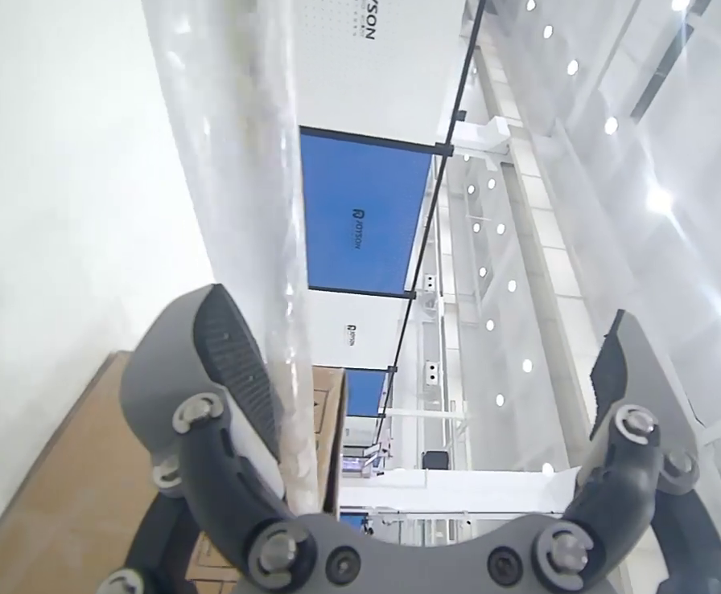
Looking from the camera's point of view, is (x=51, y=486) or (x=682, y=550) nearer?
(x=682, y=550)

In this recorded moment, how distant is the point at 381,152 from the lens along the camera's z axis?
2.364 meters

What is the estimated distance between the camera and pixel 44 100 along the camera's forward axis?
0.211 m

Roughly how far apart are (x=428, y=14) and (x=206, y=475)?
2.224m

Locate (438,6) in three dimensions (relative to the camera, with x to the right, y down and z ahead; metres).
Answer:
(0.357, -1.380, 1.738)

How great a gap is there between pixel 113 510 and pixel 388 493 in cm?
759.0

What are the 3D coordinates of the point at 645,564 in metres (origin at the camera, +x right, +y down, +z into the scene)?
(4.849, 4.687, 5.703)

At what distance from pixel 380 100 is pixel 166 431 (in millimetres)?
2336

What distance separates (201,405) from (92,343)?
0.792 ft

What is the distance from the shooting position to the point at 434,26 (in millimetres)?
1809

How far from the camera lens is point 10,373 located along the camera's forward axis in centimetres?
21.7

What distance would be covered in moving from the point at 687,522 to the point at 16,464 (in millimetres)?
299

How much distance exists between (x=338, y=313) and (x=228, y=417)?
362.2 cm

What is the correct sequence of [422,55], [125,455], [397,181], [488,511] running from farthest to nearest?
[488,511]
[397,181]
[422,55]
[125,455]

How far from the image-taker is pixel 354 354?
424.7 cm

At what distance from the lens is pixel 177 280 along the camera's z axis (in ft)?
1.249

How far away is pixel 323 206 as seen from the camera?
2.755 m

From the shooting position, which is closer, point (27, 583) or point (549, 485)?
point (27, 583)

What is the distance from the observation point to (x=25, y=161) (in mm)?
208

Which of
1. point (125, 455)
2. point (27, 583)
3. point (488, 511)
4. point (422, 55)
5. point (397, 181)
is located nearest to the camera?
point (27, 583)

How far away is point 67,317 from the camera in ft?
0.830

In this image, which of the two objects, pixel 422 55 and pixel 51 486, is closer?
pixel 51 486

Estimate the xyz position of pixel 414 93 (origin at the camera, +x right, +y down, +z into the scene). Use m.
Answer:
(0.287, -1.121, 2.070)
